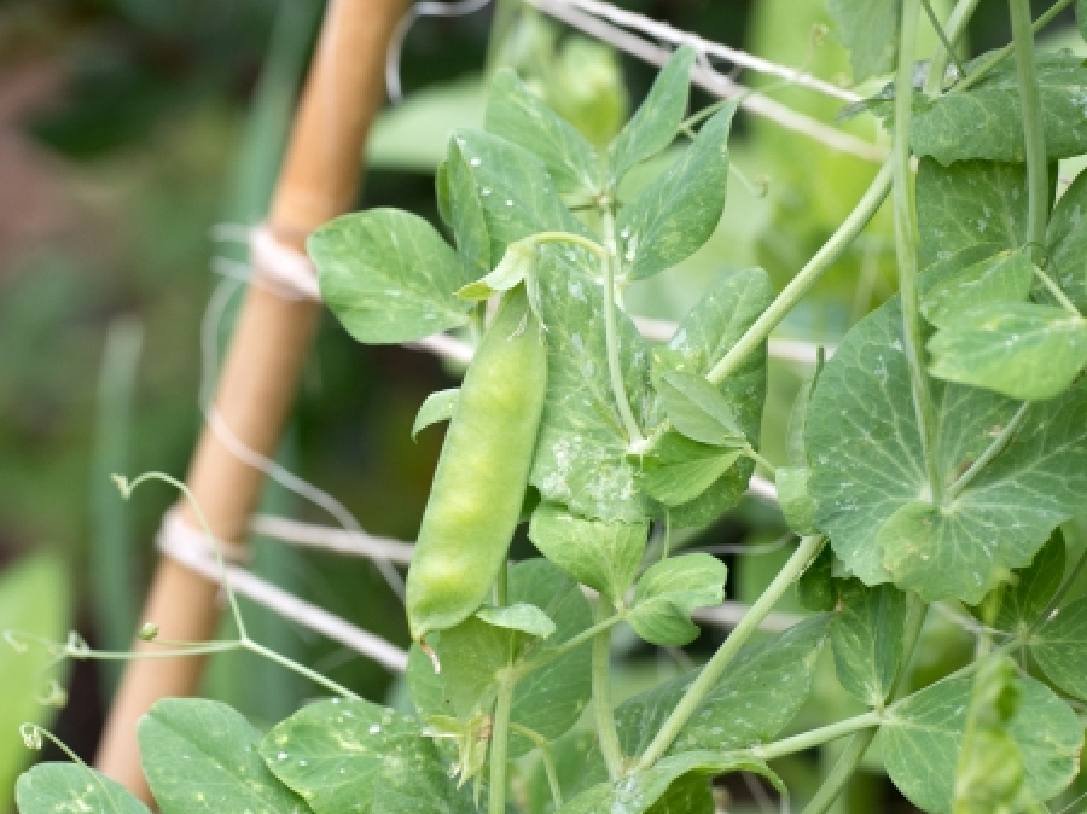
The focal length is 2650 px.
Input: The spot at (984, 508) — depth?
Output: 533 mm
Input: If I'm looking through this camera, how far away is the green pea pod at (481, 472)?
Output: 541 mm
Input: Camera-to-plant stem at (909, 242) range?
Output: 518 mm
Input: What's the spatial distance between the green pea pod at (481, 472) and the plant stem at (909, 242)?
Output: 97 mm
Input: What depth would a depth sensor at the camera report for the spot at (1054, 341)?
Output: 495 mm
Input: What's the depth of the spot at (1015, 332) in this frame?
Output: 498 mm
Input: In this image, is the spot at (428, 600) over 300 mm away from the camera? Yes or no?
Output: Yes
